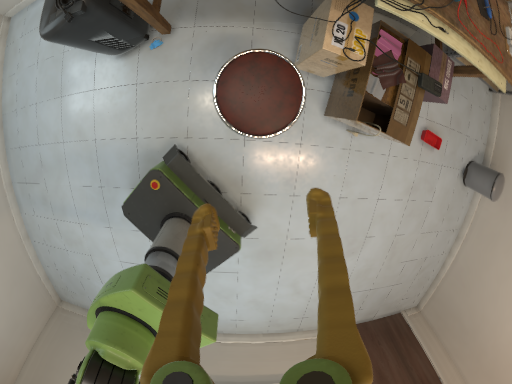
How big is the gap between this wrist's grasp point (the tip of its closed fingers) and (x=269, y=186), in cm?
103.4

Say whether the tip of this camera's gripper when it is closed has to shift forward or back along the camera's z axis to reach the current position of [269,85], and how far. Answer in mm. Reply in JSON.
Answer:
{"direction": "forward", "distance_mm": 420}

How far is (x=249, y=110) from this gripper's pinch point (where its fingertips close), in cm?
51.7

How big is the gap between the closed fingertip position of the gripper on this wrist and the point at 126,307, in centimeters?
47.3

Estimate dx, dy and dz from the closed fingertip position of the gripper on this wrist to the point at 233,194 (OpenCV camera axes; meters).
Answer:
(-0.131, -0.001, 1.035)

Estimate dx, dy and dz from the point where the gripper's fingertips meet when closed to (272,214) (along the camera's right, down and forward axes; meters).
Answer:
(0.093, 0.117, 1.099)

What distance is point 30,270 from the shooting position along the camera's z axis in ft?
3.911

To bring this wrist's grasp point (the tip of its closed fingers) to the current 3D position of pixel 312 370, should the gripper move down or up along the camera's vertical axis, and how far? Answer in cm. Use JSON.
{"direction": "down", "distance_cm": 2.9}

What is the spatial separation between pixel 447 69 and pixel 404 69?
33.0cm

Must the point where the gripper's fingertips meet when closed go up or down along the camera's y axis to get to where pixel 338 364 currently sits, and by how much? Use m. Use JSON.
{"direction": "down", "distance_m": 0.028}

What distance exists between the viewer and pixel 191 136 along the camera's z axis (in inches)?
42.06

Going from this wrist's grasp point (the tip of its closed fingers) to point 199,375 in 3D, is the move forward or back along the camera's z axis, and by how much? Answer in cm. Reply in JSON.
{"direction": "back", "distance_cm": 13.1}

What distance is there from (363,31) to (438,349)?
289.9 centimetres

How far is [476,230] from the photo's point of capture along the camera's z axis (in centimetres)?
130.5

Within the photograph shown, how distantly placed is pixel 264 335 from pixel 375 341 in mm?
1166

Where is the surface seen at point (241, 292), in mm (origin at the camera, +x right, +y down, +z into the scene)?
(-109, 759, 1514)

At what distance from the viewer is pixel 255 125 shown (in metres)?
0.640

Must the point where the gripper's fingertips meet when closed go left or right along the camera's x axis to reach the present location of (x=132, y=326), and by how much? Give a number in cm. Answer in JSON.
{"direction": "left", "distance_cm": 30.7}

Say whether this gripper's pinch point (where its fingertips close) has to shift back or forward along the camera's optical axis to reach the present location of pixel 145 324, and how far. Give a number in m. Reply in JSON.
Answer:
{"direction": "forward", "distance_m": 0.256}

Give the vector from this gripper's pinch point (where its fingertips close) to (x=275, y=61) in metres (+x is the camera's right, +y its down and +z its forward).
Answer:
(0.054, -0.407, 0.395)
